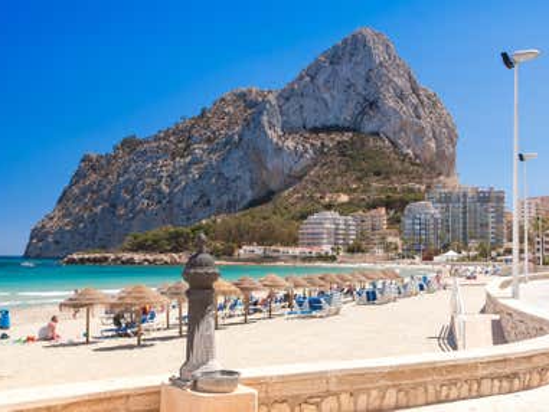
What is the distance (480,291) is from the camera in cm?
3651

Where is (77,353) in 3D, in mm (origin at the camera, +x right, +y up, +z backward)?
(-4795, -3591, -15565)

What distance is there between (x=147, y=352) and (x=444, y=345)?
6898 mm

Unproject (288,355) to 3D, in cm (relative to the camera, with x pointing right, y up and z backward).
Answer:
(31, -316, -1351)

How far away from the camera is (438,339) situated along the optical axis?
50.4 feet

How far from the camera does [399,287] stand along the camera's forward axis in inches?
1242

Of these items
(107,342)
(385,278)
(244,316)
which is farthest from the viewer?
(385,278)

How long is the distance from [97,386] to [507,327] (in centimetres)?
1034

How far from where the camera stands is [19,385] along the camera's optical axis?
11.2 metres

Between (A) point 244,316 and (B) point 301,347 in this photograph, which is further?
(A) point 244,316

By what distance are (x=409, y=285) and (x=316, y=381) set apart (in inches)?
1167

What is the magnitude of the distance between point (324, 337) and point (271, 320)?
5753 mm

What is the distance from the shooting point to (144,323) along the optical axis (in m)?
20.4

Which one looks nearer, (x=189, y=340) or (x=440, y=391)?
(x=189, y=340)

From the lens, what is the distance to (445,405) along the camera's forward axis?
5.54 metres

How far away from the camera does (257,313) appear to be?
81.3ft

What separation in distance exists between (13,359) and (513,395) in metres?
12.1

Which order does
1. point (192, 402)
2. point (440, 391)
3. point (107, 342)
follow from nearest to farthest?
point (192, 402) → point (440, 391) → point (107, 342)

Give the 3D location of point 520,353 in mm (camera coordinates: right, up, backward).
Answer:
(2403, -1440, -6180)

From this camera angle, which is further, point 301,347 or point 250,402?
point 301,347

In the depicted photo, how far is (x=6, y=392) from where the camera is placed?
4.13m

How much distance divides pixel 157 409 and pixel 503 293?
16.9m

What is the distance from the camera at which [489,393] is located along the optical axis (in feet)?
19.4
